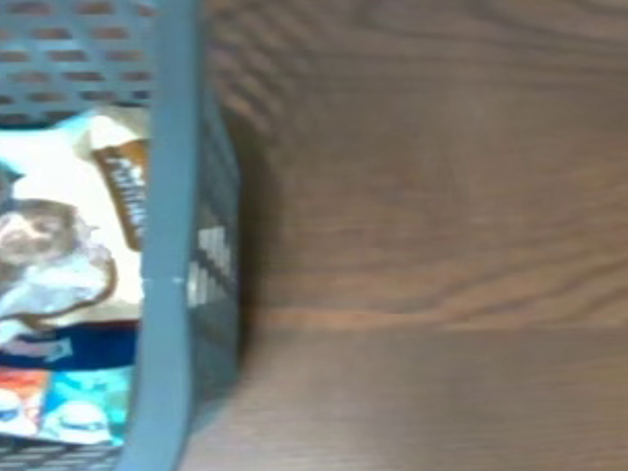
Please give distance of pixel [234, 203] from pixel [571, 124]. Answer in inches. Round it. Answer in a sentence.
Measured in 3D, the distance from pixel [234, 203] to pixel [571, 124] is 11 inches.
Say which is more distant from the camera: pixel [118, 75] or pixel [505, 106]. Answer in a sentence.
When pixel [118, 75] and pixel [505, 106] are compared by camera distance, the farther is pixel [505, 106].
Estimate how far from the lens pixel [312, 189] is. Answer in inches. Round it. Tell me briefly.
The camera depth at pixel [312, 189] is 21 inches.
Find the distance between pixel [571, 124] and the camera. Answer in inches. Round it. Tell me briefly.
The camera sees pixel [571, 124] at a depth of 21 inches.
